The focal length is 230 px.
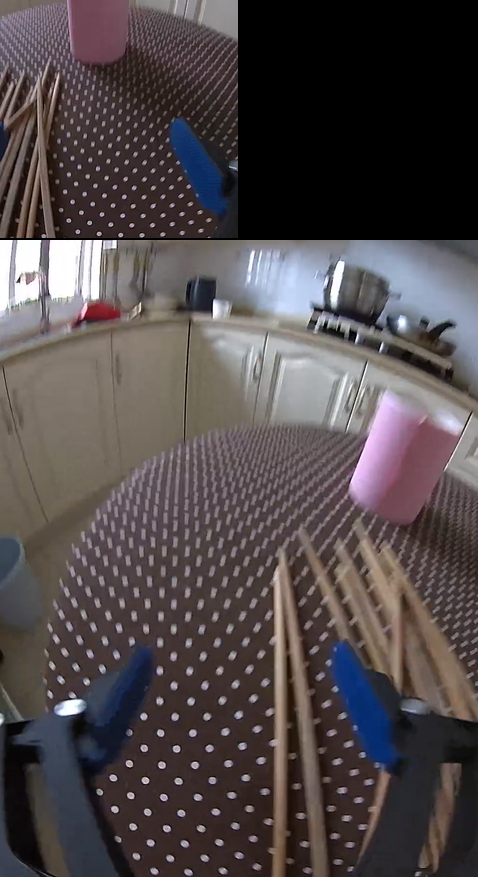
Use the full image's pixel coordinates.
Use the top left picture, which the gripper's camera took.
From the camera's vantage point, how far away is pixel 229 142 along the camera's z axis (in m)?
0.228

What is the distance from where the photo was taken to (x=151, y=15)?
394 millimetres

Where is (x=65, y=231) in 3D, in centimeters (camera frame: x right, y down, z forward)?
(-3.8, 9.3, 16.7)

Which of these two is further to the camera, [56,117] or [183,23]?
[183,23]

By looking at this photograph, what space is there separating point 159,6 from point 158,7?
0.013 m

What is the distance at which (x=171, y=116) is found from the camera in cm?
25.0

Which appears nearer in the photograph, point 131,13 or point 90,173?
point 90,173

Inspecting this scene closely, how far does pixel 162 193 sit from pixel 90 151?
7.8 cm

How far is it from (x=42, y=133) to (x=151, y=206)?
0.397ft

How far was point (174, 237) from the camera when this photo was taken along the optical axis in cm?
16.8

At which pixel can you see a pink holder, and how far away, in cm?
[98, 18], 25.0 cm

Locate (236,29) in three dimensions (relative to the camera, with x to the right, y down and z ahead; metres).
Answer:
(0.567, -0.378, 0.918)

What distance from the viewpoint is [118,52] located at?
30.3 cm

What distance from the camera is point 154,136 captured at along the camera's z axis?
0.763ft

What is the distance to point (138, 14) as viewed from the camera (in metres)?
0.396

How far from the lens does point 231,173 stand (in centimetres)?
8.2

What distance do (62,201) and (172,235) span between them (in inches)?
3.75

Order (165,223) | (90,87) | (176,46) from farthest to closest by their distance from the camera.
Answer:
(176,46), (90,87), (165,223)
